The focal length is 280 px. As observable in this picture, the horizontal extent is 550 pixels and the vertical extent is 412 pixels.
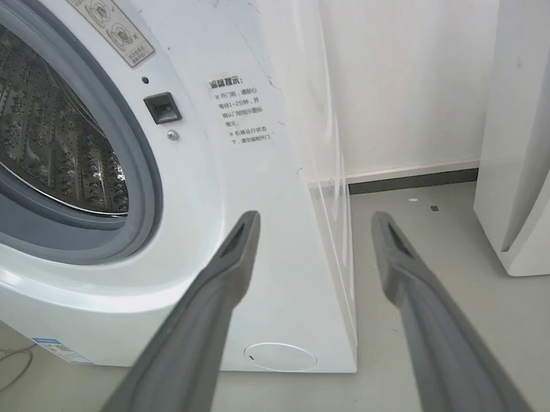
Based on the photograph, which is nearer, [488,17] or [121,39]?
[121,39]

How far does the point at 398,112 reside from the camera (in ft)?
2.169

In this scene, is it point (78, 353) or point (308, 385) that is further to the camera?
point (78, 353)

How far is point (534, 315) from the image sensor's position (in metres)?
0.439

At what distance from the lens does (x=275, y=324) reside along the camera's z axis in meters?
0.383

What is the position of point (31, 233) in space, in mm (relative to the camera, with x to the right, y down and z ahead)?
(-329, 37, 415)

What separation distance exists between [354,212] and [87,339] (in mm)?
652

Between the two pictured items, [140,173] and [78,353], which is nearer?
[140,173]

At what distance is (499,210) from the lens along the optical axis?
0.485 meters

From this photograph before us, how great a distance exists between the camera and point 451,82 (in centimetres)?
59.0

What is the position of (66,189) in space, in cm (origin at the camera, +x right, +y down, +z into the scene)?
(-34.7, -2.9, 51.0)

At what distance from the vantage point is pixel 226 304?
7.9cm

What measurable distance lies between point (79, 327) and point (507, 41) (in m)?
0.821

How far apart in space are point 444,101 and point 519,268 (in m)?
0.402

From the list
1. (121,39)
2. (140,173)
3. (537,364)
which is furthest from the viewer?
(537,364)

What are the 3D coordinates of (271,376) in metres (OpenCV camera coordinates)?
(-0.006, 0.313, 0.521)

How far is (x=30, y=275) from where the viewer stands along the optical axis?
1.488ft

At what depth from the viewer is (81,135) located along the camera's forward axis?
20.82 inches

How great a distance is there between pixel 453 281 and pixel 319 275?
40.8cm

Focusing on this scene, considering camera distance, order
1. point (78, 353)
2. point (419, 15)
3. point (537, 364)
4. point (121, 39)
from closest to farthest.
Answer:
point (121, 39) < point (537, 364) < point (419, 15) < point (78, 353)

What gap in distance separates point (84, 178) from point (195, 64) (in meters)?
0.443

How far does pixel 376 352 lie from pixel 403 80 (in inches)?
22.87

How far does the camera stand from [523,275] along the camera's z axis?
48.4 cm
